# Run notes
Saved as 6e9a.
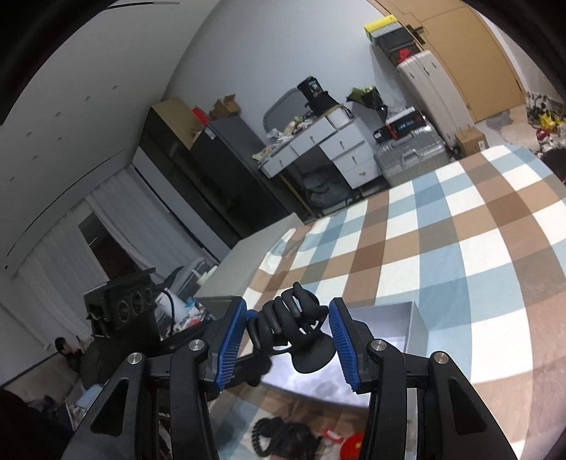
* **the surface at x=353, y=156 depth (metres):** 1.5
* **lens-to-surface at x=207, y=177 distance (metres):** 2.4
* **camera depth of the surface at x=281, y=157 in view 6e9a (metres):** 1.8
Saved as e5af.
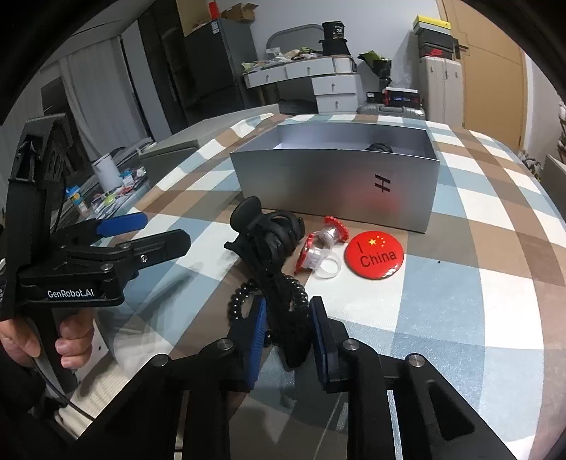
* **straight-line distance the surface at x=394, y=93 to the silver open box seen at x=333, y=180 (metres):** 1.4
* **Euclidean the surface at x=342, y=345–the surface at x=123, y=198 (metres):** 1.0
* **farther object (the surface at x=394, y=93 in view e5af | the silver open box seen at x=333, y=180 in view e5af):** surface at x=394, y=93 in view e5af
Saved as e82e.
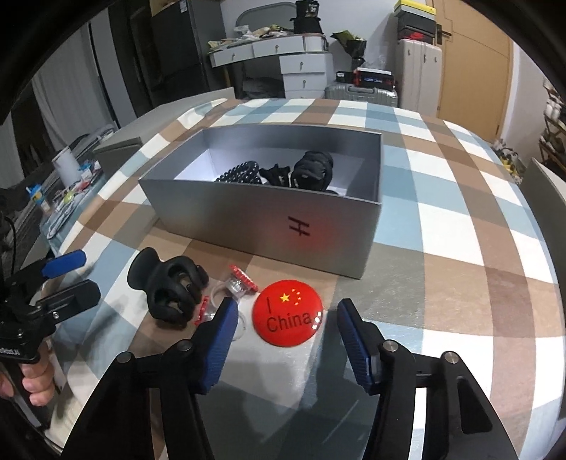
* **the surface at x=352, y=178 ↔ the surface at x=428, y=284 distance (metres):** 0.1
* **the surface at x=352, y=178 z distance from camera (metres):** 0.2
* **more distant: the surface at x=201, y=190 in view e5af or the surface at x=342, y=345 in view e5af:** surface at x=201, y=190 in view e5af
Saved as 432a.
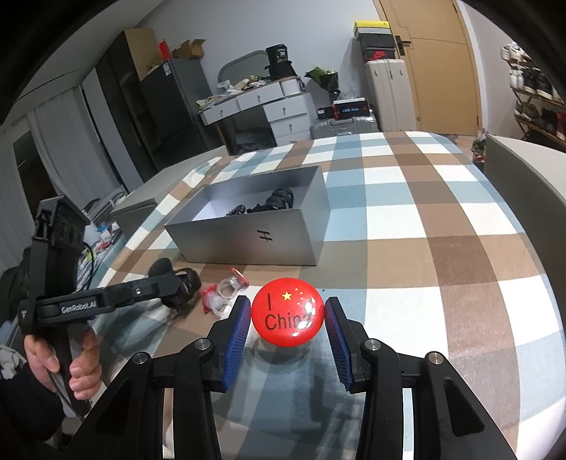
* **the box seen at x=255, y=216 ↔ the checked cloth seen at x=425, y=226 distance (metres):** 0.2
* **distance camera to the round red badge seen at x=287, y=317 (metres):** 0.1
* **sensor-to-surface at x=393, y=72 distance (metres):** 1.0
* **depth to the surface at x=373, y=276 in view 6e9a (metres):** 0.3
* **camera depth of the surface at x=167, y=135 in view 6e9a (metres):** 2.1
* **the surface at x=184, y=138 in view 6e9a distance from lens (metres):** 2.1
